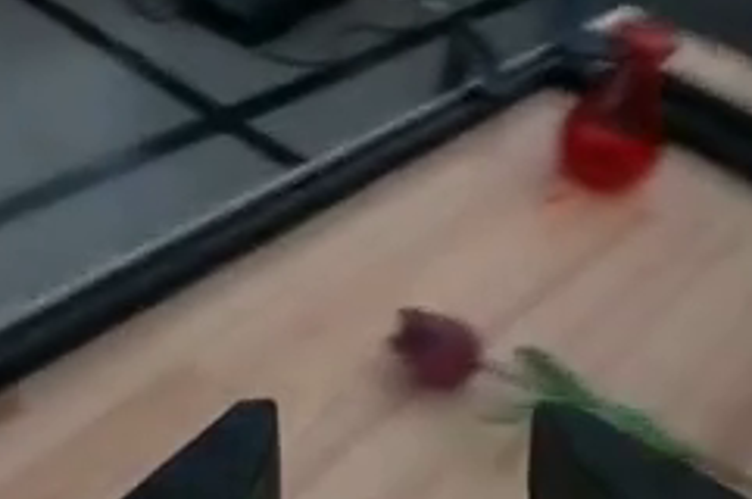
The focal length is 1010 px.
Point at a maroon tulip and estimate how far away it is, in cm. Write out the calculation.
Pixel: (438, 347)
Edges: (391, 333), (475, 367)
Span in pixels = √((475 - 391)² + (367 - 333)²) = 91 px
True span ≈ 4.5 cm
Distance from the camera = focal length · true span / span in pixels = 1010 · 4.5 / 91 = 49.9 cm
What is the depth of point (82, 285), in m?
0.514
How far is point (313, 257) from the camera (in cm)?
57.6
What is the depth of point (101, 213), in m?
2.006
